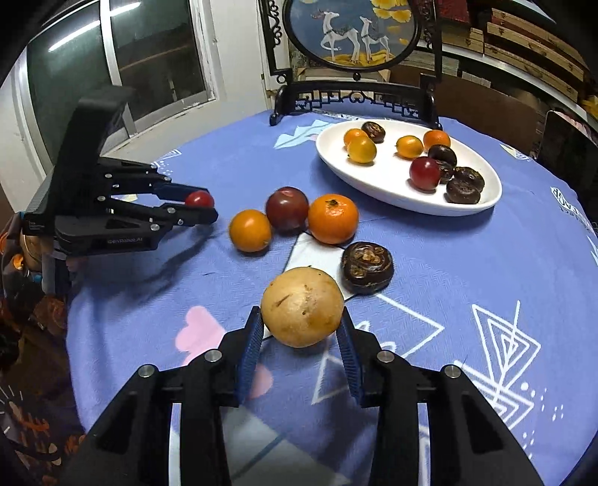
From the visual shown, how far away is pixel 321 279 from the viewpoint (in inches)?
4.30

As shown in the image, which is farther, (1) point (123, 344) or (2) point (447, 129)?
(2) point (447, 129)

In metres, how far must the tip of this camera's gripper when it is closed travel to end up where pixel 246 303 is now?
0.06

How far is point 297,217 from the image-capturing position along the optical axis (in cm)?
19.3

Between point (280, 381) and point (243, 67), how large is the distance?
1556 mm

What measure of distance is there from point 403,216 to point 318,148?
122 millimetres

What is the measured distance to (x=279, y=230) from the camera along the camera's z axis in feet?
0.67

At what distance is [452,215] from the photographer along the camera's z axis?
181 mm

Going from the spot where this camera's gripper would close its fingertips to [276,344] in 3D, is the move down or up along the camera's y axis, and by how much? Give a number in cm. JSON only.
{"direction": "down", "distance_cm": 2.2}

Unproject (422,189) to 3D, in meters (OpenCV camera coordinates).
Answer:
(0.138, -0.074, 0.229)

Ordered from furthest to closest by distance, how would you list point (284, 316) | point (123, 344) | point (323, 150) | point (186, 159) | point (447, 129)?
point (447, 129) → point (186, 159) → point (323, 150) → point (123, 344) → point (284, 316)

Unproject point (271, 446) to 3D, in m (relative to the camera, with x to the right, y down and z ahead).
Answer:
(-0.016, 0.109, 0.096)

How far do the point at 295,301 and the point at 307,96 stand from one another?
1.769ft

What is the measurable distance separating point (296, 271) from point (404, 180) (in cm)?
20.7

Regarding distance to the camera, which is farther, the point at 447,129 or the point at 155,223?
the point at 447,129

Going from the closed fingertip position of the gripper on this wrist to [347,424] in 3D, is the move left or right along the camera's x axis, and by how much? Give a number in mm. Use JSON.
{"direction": "right", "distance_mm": 25}

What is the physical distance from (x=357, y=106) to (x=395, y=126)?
0.609 feet

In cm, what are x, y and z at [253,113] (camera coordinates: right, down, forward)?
(-30.7, -92.4, 127.9)

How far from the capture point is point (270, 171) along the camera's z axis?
0.981ft

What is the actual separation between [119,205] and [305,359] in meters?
0.17

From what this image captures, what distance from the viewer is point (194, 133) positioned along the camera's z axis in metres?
1.10

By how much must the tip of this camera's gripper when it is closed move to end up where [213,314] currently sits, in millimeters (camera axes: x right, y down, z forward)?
(-66, 8, 31)

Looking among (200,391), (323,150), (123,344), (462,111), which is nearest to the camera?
(200,391)

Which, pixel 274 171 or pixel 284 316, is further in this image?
pixel 274 171

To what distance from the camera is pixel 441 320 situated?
0.14 metres

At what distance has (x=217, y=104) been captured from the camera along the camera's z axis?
1.10 m

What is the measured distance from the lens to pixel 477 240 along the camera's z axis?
0.18m
